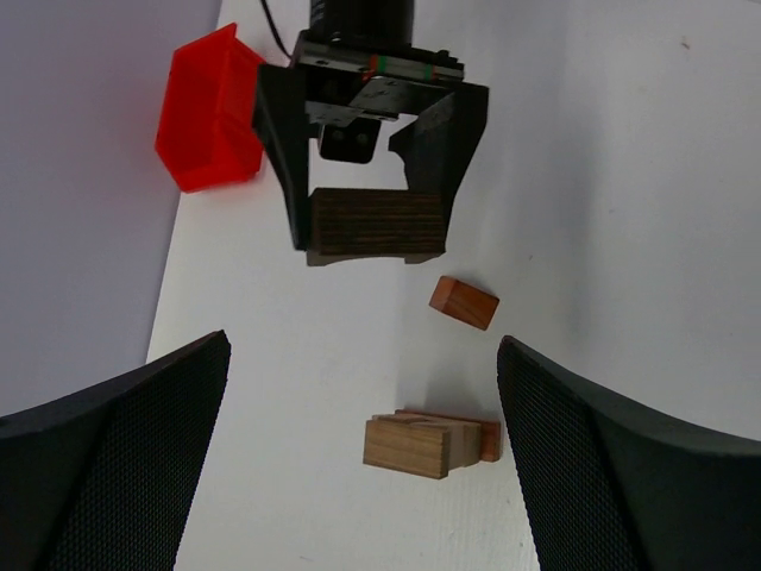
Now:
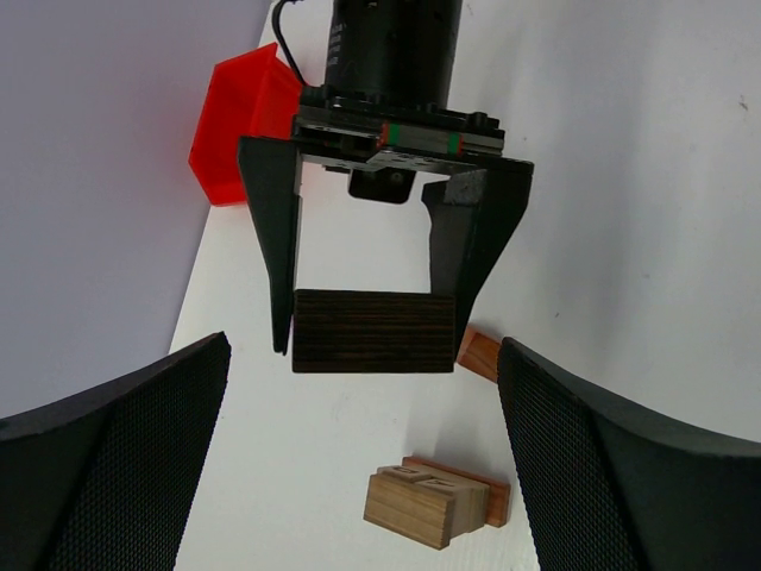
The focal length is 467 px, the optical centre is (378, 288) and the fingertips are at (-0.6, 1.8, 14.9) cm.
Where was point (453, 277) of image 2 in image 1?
[436, 182]
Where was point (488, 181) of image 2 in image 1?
[456, 101]
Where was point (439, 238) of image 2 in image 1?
[415, 165]
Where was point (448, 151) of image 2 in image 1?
[424, 77]
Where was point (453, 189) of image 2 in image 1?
[423, 122]
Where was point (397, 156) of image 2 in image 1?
[383, 84]
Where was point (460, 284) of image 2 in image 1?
[443, 183]
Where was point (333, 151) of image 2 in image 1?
[321, 96]
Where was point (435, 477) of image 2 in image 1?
[429, 420]
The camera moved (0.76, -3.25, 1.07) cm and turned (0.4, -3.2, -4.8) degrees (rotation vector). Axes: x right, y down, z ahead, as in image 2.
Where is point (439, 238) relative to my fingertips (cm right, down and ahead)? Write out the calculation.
Match in image 1: (415, 165)
Lens distortion: small
Corrected for the turn = (415, 165) rotated by (-0.4, 3.2, 4.8) degrees = (451, 172)
Shift in y = 172 - 238 = -66 px
Pixels from centre = 172 - 288 = -116 px
Depth = (focal length * move down - pixels from centre * move ahead) / shift = (467 * (-3.25) - (-116) * 1.07) / (-66) = (-1517.75 - (-124.12)) / (-66) = -1393.63 / (-66) = 21.1 cm
Right of the camera = (x - centre x) * depth / focal length = (439 - 378) * 21.1 / 467 = 2.8 cm
Down from the camera = (y - centre y) * depth / focal length = (238 - 288) * 21.1 / 467 = -2.3 cm
Offset = (right, down, depth) - fingertips = (2.8, -2.3, 21.1) - (-0.6, 1.8, 14.9) = (3.4, -4.1, 6.2) cm
Between the fingers? no
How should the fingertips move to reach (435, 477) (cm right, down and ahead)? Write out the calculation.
Match in image 1: (429, 420)
Lens distortion: small
Corrected for the turn = (429, 420) rotated by (-0.4, 3.2, 4.8) degrees = (444, 429)
Shift in y = 429 - 477 = -48 px
Pixels from centre = 429 - 288 = 141 px
Depth = (focal length * move down - pixels from centre * move ahead) / shift = (467 * (-3.25) - 141 * 1.07) / (-48) = (-1517.75 - 150.87) / (-48) = -1668.62 / (-48) = 34.8 cm
Right of the camera = (x - centre x) * depth / focal length = (435 - 378) * 34.8 / 467 = 4.2 cm
Down from the camera = (y - centre y) * depth / focal length = (477 - 288) * 34.8 / 467 = 14.1 cm
Offset = (right, down, depth) - fingertips = (4.2, 14.1, 34.8) - (-0.6, 1.8, 14.9) = (4.8, 12.3, 19.9) cm
Between the fingers? no
